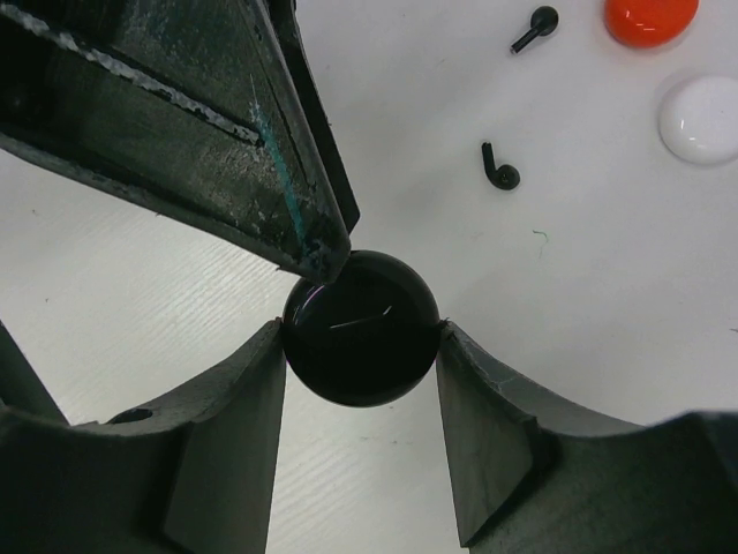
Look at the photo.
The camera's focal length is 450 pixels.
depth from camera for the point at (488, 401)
9 cm
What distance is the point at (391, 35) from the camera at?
28 cm
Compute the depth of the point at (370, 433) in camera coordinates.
27 cm
